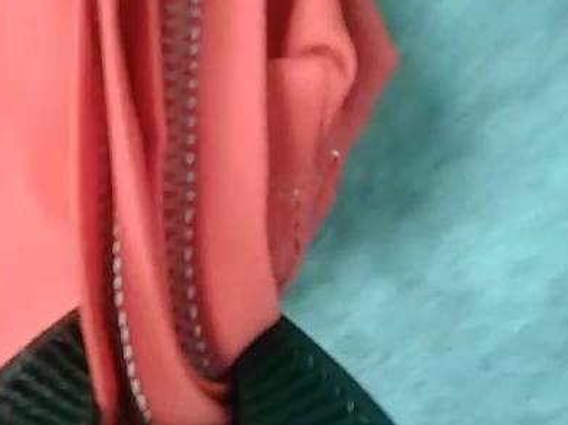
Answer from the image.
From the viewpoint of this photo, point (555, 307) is 20 centimeters away.
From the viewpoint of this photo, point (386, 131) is 18 centimeters away.
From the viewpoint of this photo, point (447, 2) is 17 centimeters away.
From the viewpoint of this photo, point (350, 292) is 20 centimeters away.
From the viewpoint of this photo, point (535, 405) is 21 centimeters away.
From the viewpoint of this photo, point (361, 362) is 21 centimeters away.
